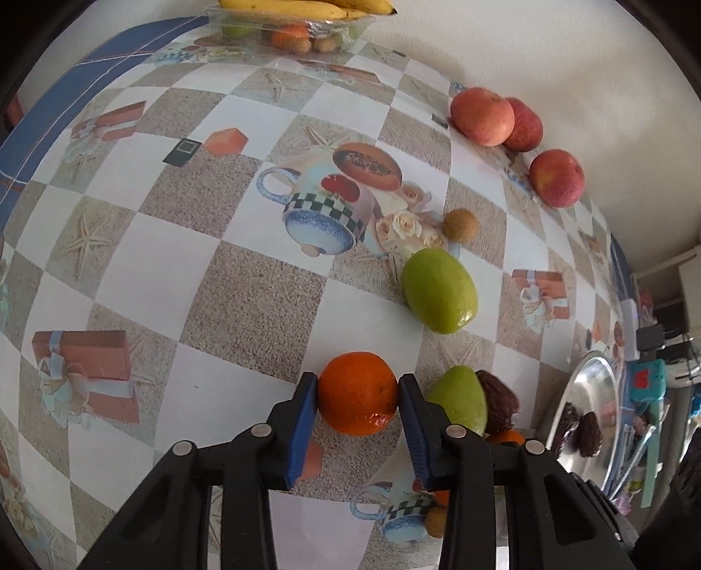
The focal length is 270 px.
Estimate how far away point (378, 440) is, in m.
0.137
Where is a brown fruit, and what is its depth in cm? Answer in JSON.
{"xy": [502, 402], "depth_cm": 13.9}
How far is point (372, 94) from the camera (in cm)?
19.5
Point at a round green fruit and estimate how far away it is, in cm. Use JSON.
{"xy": [439, 287], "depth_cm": 13.3}
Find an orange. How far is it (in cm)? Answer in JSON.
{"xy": [356, 388], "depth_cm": 10.6}
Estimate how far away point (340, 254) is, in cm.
15.4
